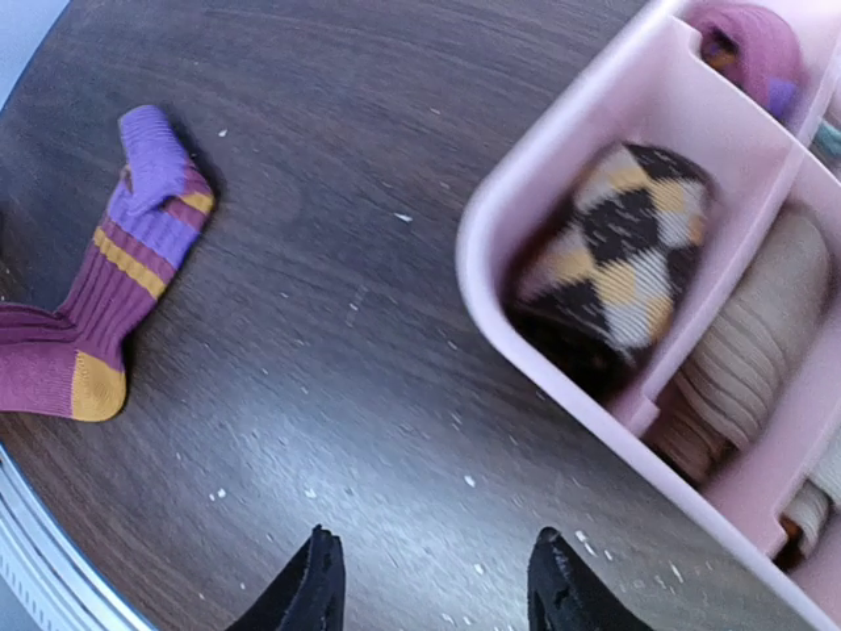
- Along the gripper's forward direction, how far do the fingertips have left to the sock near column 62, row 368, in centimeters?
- 9.8 cm
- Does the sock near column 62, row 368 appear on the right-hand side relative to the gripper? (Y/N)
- N
